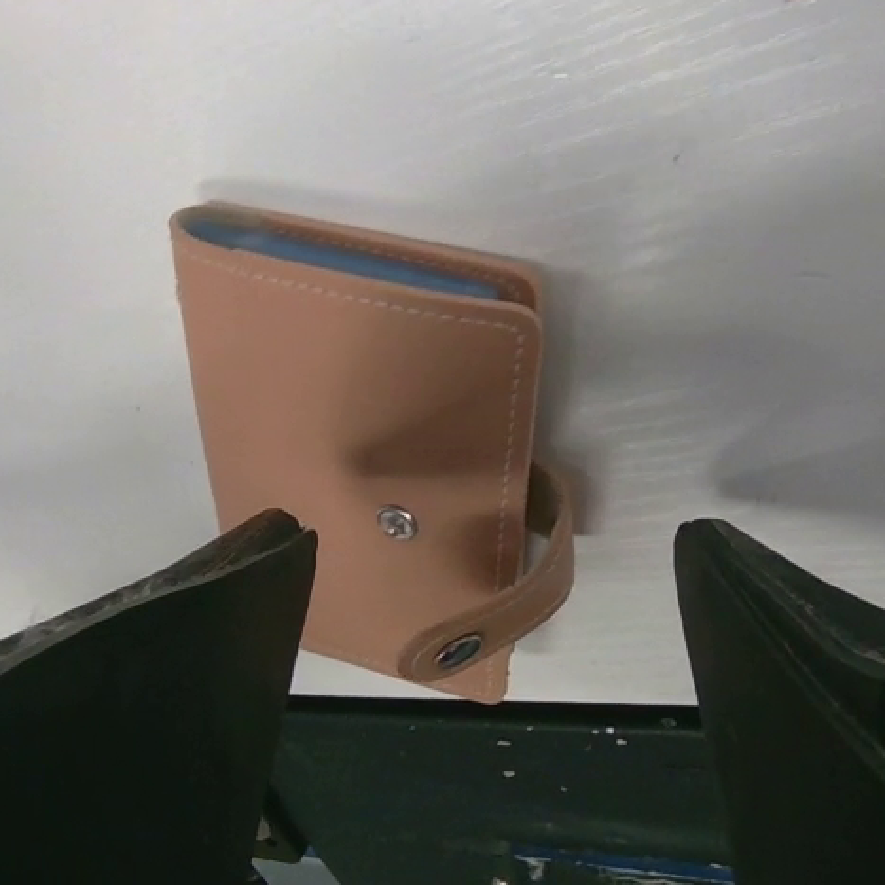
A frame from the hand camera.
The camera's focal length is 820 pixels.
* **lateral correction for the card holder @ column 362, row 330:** left
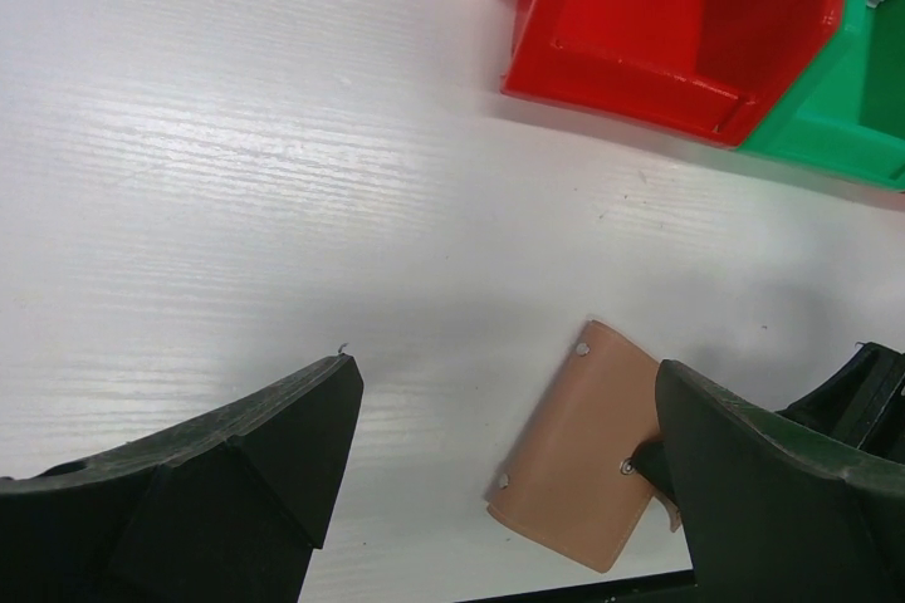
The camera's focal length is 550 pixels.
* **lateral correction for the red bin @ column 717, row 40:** right
